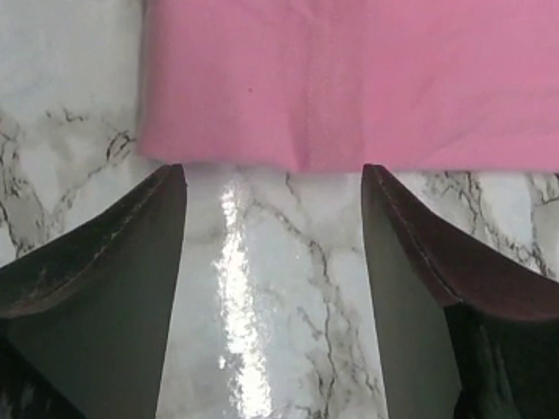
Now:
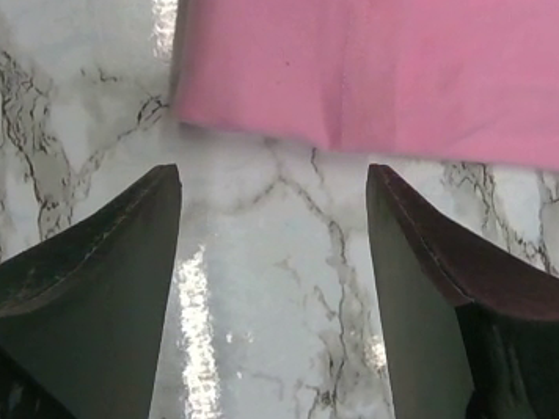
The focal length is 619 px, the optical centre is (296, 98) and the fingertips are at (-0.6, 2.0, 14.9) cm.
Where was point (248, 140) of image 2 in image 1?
[218, 168]
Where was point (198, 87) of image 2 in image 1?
[162, 120]
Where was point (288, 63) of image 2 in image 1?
[250, 89]
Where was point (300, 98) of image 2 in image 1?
[265, 123]
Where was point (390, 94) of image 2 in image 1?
[358, 112]
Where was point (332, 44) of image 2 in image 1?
[294, 66]
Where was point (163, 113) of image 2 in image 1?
[132, 148]
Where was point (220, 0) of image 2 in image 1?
[175, 34]
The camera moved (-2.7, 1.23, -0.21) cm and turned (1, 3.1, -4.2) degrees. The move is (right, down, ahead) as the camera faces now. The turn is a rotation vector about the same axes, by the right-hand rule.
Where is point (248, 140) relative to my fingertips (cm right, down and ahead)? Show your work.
Same point in image 1: (218, 168)
Lens distortion: small
With the camera's turn undone = (218, 168) rotated by (-1, -3.1, 4.2) degrees = (178, 172)
Shift in x = 178 - 248 = -70 px
Pixels from centre = 178 - 296 = -118 px
Depth = (focal length * move right - pixels from centre * move ahead) / shift = (619 * (-2.7) - (-118) * (-0.21)) / (-70) = (-1671.3 - 24.78) / (-70) = -1696.08 / (-70) = 24.2 cm
Right of the camera = (x - centre x) * depth / focal length = (248 - 296) * 24.2 / 619 = -1.9 cm
Down from the camera = (y - centre y) * depth / focal length = (140 - 98) * 24.2 / 619 = 1.6 cm
Offset = (right, down, depth) - fingertips = (-1.9, 1.6, 24.2) - (-0.6, 2.0, 14.9) = (-1.3, -0.4, 9.3) cm
Between the fingers? no
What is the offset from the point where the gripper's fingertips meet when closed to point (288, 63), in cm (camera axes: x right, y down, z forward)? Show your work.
Same point in image 1: (250, 89)
Lens distortion: small
With the camera's turn undone = (250, 89) rotated by (-1, -3.1, 4.2) degrees = (217, 95)
Shift in x = 217 - 288 = -71 px
Pixels from centre = 217 - 296 = -79 px
Depth = (focal length * move right - pixels from centre * move ahead) / shift = (619 * (-2.7) - (-79) * (-0.21)) / (-71) = (-1671.3 - 16.59) / (-71) = -1687.89 / (-71) = 23.8 cm
Right of the camera = (x - centre x) * depth / focal length = (288 - 296) * 23.8 / 619 = -0.3 cm
Down from the camera = (y - centre y) * depth / focal length = (63 - 98) * 23.8 / 619 = -1.3 cm
Offset = (right, down, depth) - fingertips = (-0.3, -1.3, 23.8) - (-0.6, 2.0, 14.9) = (0.3, -3.3, 8.9) cm
Between the fingers? no
